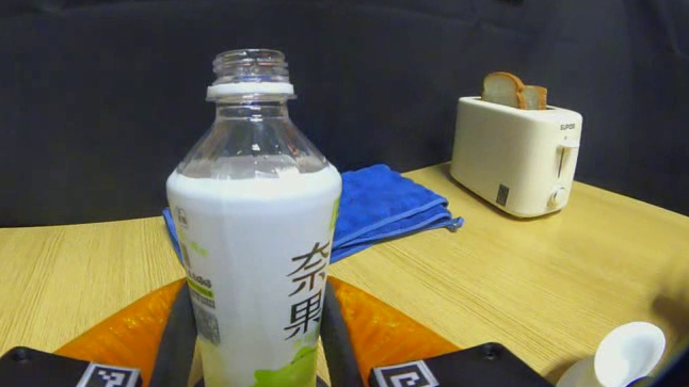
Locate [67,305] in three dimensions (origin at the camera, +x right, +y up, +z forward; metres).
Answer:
(-0.247, -0.140, 0.233)

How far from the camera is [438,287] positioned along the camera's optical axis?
341 mm

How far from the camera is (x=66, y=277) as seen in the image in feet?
0.88

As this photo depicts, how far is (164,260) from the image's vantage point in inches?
13.22

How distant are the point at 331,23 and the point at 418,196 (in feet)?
1.01

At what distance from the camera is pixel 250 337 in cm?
10.8

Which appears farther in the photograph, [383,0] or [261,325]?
[383,0]

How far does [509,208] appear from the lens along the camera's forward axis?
49.0 centimetres

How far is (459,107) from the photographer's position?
0.60m

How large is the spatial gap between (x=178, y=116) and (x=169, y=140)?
1.59 inches

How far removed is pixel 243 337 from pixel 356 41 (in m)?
0.48

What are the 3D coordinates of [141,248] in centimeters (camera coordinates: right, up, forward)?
(-23.3, -8.5, 35.0)

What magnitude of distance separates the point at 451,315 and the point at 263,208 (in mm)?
275

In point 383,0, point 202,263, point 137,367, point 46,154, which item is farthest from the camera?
point 383,0

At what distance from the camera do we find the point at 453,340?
0.861 feet

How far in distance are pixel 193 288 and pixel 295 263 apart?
3.9 cm

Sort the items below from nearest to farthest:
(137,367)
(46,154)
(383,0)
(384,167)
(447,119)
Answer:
(137,367), (46,154), (383,0), (384,167), (447,119)

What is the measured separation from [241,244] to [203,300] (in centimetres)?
3.4

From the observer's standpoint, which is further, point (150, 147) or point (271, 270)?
point (150, 147)

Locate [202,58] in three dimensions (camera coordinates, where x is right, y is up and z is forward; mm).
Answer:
(-178, 196, 376)

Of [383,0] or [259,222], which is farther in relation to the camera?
[383,0]

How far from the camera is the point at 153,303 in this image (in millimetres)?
106

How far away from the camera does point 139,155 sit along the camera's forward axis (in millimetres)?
400
